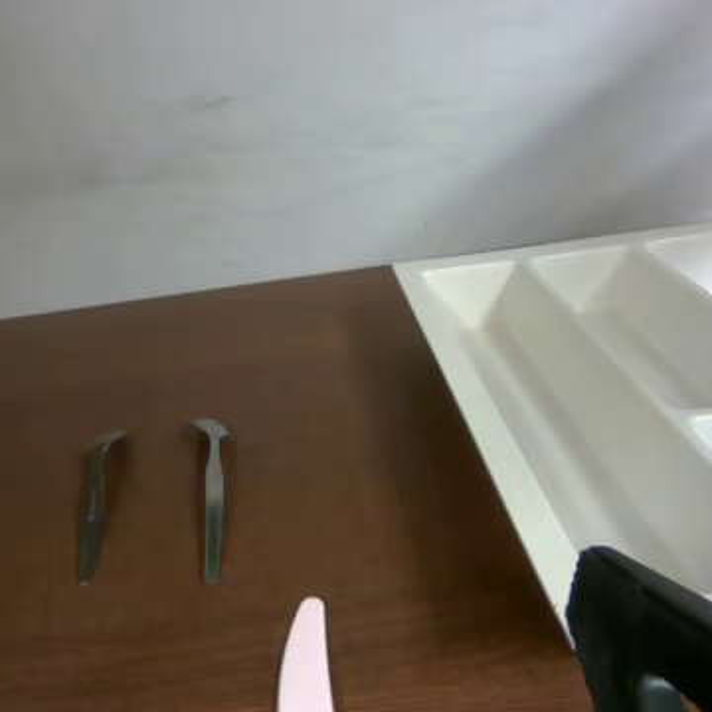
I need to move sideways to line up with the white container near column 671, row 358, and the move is 25.7 centimeters right.
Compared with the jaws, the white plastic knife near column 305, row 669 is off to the right.
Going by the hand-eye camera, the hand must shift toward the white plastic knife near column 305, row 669 down.
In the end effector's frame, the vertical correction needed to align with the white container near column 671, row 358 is 10.9 centimeters down.
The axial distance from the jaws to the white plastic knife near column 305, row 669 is 11.2 centimeters.
